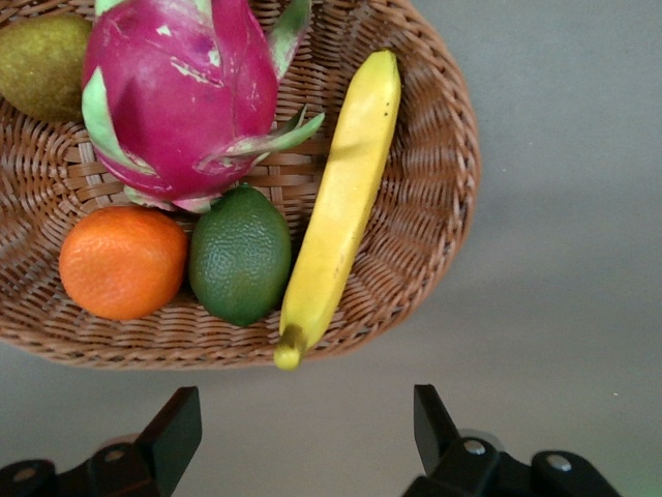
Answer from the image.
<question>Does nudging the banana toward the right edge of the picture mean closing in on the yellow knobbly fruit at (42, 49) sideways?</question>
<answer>No.</answer>
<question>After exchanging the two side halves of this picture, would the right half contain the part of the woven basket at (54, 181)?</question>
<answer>Yes.</answer>
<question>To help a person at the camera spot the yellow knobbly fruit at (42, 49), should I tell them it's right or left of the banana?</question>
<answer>Left.</answer>
